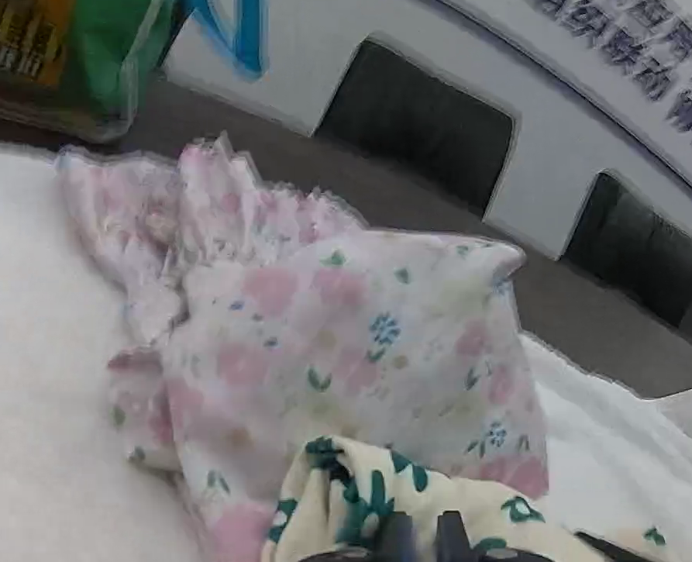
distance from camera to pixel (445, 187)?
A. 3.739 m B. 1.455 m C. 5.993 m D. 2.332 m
B.
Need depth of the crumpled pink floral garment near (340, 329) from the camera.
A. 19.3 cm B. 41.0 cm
A.
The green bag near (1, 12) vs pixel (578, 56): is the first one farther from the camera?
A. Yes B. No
B.
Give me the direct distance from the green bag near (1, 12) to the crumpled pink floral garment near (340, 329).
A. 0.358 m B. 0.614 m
A.
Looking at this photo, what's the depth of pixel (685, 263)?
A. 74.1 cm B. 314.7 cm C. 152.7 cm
C.
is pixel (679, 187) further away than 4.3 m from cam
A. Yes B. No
B.
